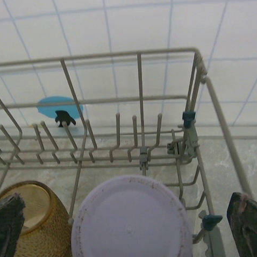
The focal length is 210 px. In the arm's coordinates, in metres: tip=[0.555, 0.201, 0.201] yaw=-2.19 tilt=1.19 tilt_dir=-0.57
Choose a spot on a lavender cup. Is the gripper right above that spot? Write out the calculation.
Lavender cup: at (132, 219)
Going straight down, the gripper lands at: (128, 216)
Offset right in the picture: about 0.002 m
Offset up in the picture: about -0.002 m
Picture right, in the arm's axes = (cos(yaw), sin(yaw)) = (cos(-2.19), sin(-2.19)) = (-0.580, -0.814)
Picture up, in the arm's axes = (-sin(yaw), cos(yaw)) = (0.814, -0.580)
Move = offset right * picture right + offset up * picture up = 0.002 * (-0.580, -0.814) + (-0.002) * (0.814, -0.580) = (-0.003, 0.000) m
Target = tip + move = (0.555, 0.201) + (-0.003, 0.000) = (0.552, 0.201) m
Length of the move = sqrt((-0.003)^2 + 0.000^2) = 0.003 m
Lined up (within 0.02 m)? 0.003 < 0.02, so yes
